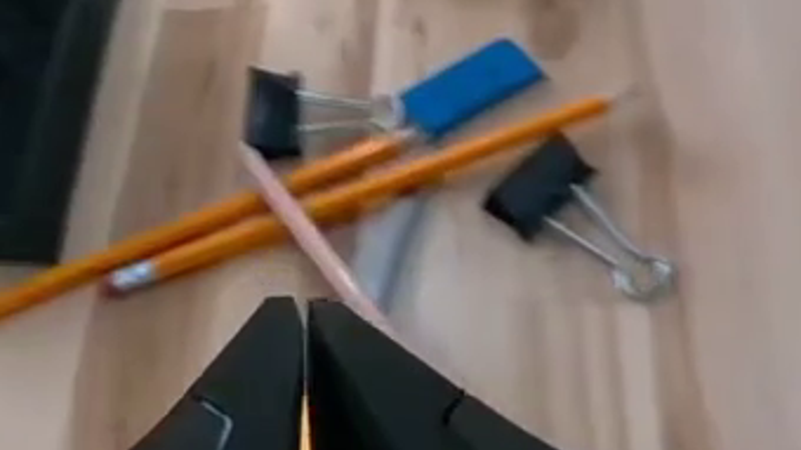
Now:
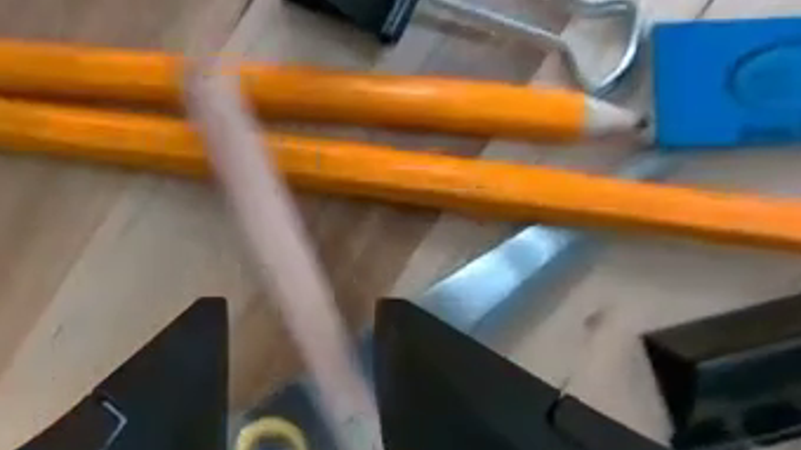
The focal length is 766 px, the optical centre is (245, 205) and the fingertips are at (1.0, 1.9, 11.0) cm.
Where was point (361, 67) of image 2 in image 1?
[295, 170]
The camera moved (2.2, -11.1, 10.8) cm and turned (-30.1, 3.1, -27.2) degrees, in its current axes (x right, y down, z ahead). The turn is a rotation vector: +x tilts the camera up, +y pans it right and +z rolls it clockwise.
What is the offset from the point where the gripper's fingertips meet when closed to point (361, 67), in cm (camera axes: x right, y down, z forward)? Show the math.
Same point in image 1: (295, 170)
Lens distortion: small
Corrected for the turn = (295, 170) rotated by (30.1, -3.1, 27.2) degrees = (378, -244)
Disparity in y = -244 - 67 = -311 px
Pixels from centre = -244 - 205 = -449 px
Depth = (focal length · move down - pixels from centre · move ahead) / disparity = (766 · (-11.1) - (-449) · 10.8) / (-311) = (-8502.6 - (-4849.2)) / (-311) = -3653.4 / (-311) = 11.7 cm
Right of the camera = (x - centre x) · depth / focal length = (361 - 245) · 11.7 / 766 = 1.8 cm
Down from the camera = (y - centre y) · depth / focal length = (67 - 205) · 11.7 / 766 = -2.1 cm
From the fingertips = (right, down, depth) - fingertips = (1.8, -2.1, 11.7) - (1.0, 1.9, 11.0) = (0.8, -4.0, 0.7) cm
Would the fingertips close on that exact spot? no
